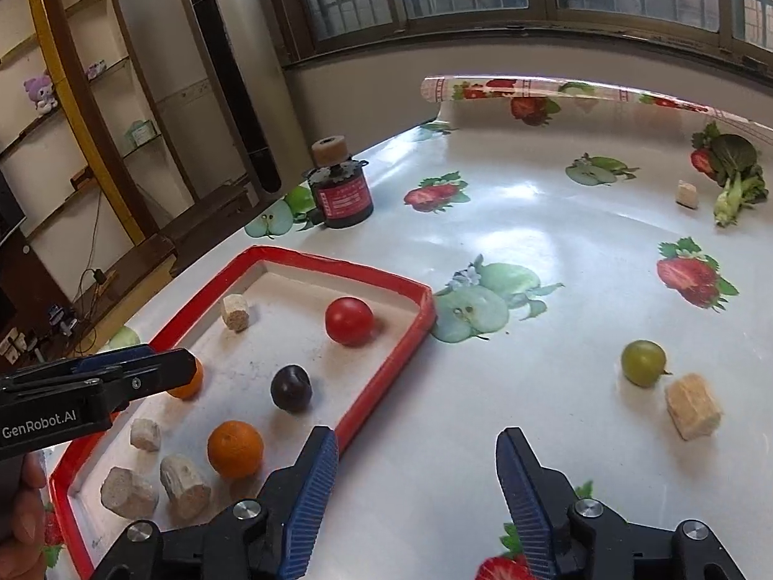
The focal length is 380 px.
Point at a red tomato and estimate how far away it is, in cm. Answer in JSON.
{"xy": [347, 317], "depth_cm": 24.4}
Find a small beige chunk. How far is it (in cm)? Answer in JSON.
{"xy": [692, 407], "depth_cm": 15.5}
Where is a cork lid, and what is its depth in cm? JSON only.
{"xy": [330, 149], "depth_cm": 32.0}
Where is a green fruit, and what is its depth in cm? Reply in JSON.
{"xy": [644, 359], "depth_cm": 18.3}
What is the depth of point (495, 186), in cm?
37.6
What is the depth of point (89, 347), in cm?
123.2
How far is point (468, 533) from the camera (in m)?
0.166
